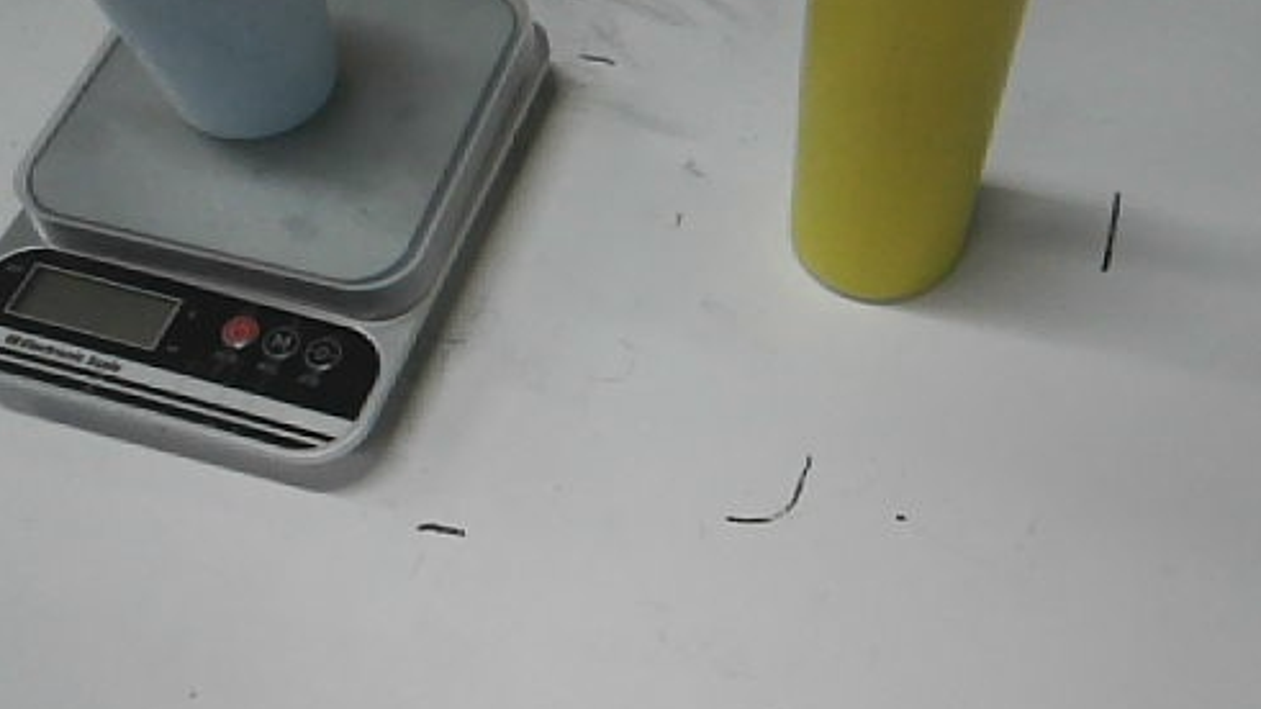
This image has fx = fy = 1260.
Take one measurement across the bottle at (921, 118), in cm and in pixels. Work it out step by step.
Physical size ≈ 6.1 cm
Edge pixels: (801, 106), (992, 126)
Size in the image = √((992 - 801)² + (126 - 106)²) = 192 px
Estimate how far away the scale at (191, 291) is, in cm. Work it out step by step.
Physical size ≈ 14.9 cm
Edge pixels: (62, 103), (450, 285)
Size in the image = √((450 - 62)² + (285 - 103)²) = 429 px
Distance from the camera = focal length · physical size / size in the image = 1260 · 14.9 / 429 = 43.8 cm
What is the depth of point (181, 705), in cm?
37.6
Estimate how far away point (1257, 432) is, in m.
0.425
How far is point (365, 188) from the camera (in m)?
0.421
